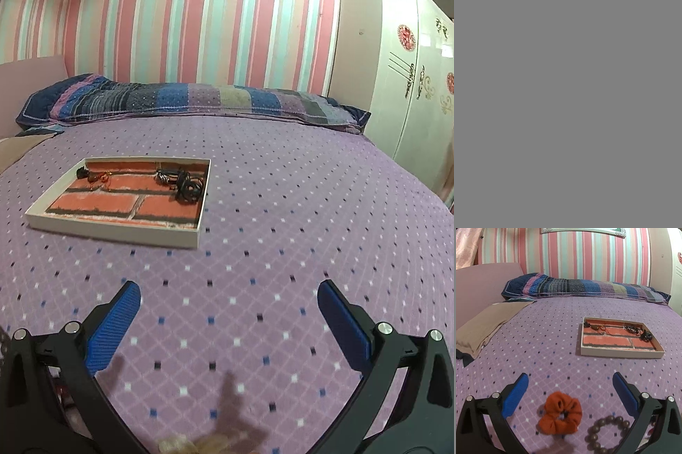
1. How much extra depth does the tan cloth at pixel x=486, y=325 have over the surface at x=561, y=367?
7.3 inches
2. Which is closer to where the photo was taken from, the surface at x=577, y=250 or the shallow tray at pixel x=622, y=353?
The shallow tray at pixel x=622, y=353
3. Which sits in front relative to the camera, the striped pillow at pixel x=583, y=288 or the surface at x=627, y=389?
The surface at x=627, y=389
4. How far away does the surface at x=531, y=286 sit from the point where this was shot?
42.3 inches
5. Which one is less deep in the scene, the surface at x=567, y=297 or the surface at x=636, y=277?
The surface at x=567, y=297
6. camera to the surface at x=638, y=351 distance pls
11.9 inches
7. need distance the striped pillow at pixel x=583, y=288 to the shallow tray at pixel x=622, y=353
36.4 inches
